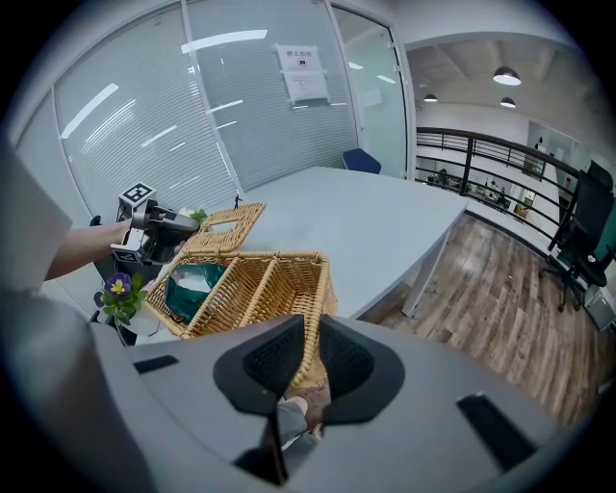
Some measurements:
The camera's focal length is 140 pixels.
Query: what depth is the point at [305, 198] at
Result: 20.8 inches, roughly.
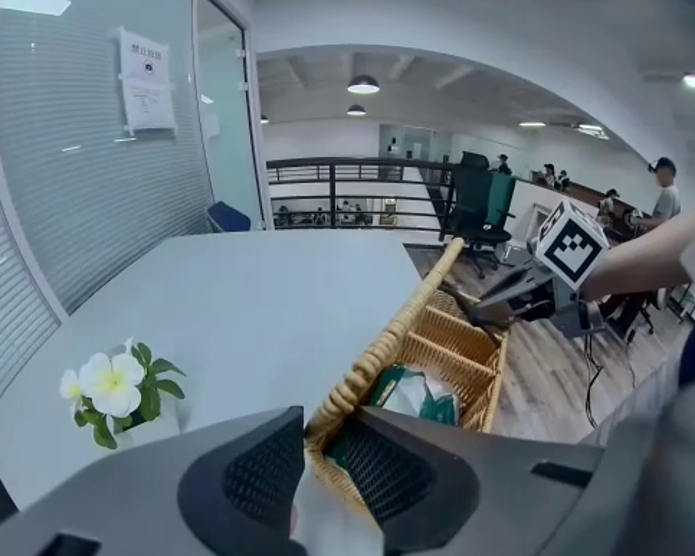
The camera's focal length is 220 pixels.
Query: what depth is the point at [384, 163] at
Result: 91.0 inches, roughly.
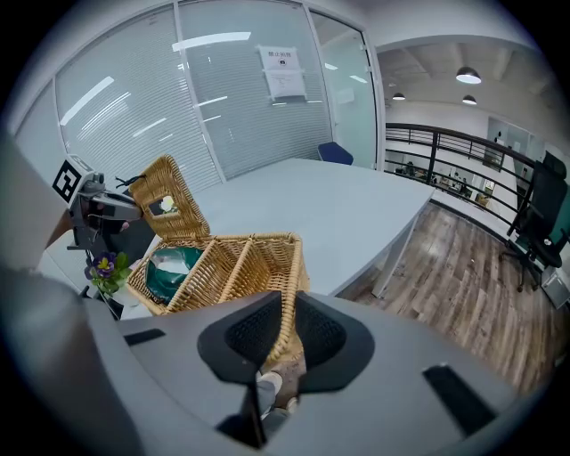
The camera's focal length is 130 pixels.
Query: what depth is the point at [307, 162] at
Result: 31.8 inches, roughly.
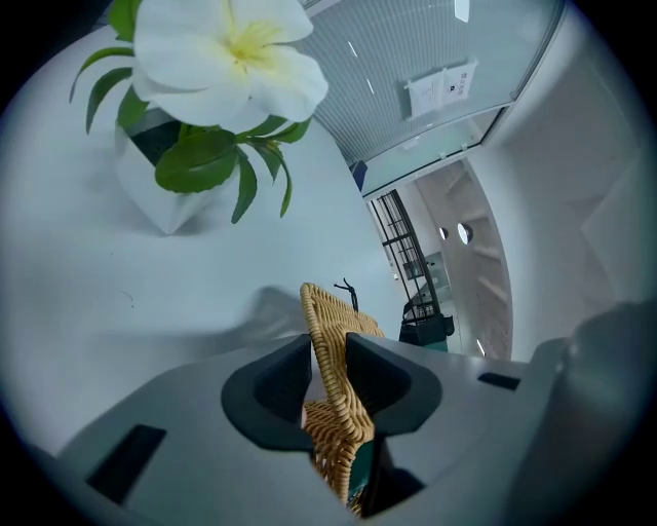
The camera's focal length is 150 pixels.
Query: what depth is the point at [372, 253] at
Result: 20.5 inches, roughly.
